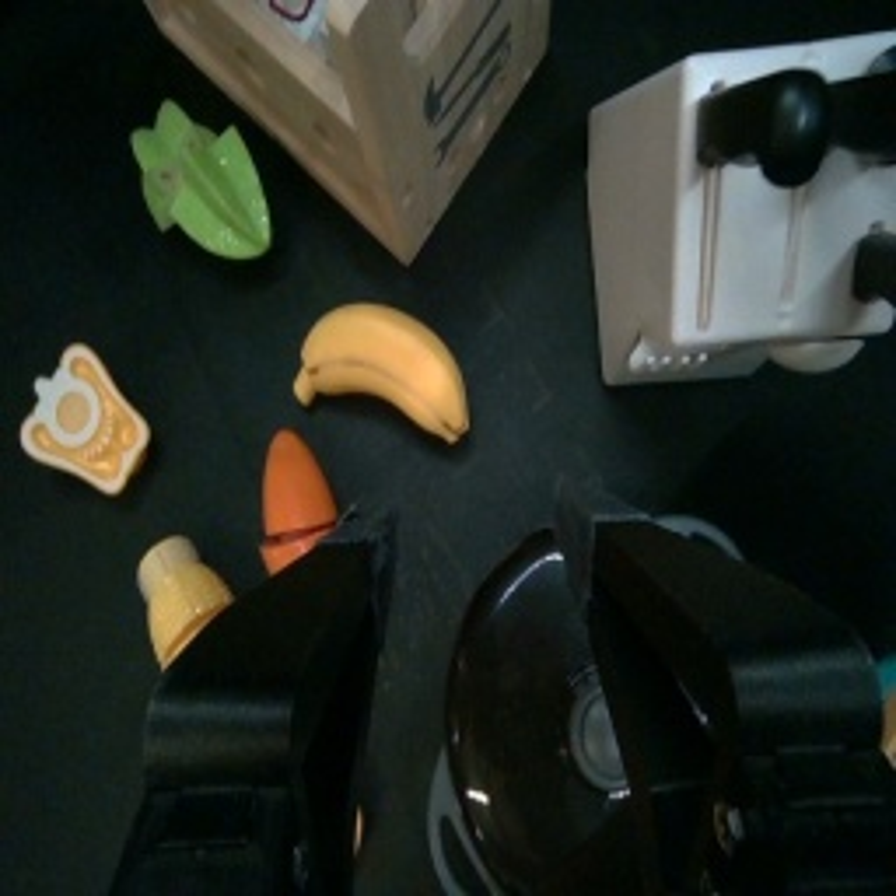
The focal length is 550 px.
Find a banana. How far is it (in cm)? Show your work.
Location: (386, 351)
Edge pixels: (307, 345), (462, 386)
Size in the image = sqrt((462 - 307)**2 + (386 - 345)**2) = 160 px
Physical size ~ 7.9 cm
Depth = focal length * physical size / size in the image = 550 * 7.9 / 160 = 27.2 cm
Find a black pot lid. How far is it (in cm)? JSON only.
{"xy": [533, 754], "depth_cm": 18.7}
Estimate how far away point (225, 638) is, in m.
0.08
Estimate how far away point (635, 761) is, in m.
0.10
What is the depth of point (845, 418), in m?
0.26
